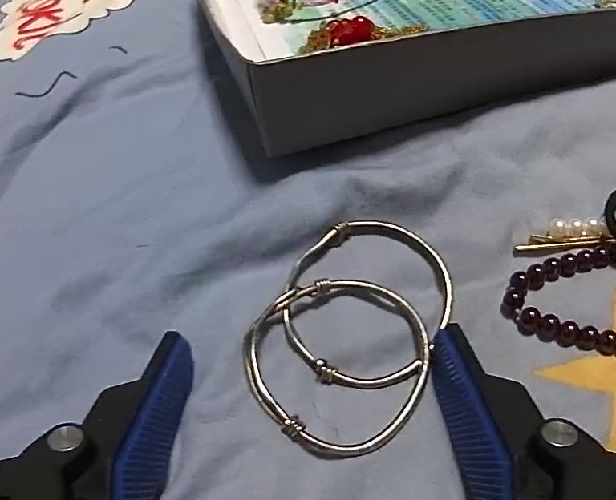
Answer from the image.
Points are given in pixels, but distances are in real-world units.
1. Now find how far point x=595, y=292 is from point x=57, y=485.
13.3 centimeters
2. What's the camera depth reading for point x=595, y=292?
11.9 centimeters
3. Need depth of point x=57, y=485 from the camera.
6.5 centimeters
4. Estimate the distance from the camera to point x=131, y=472.
7.8 centimeters
5. What's the camera's distance to point x=448, y=71?
14.9 centimeters
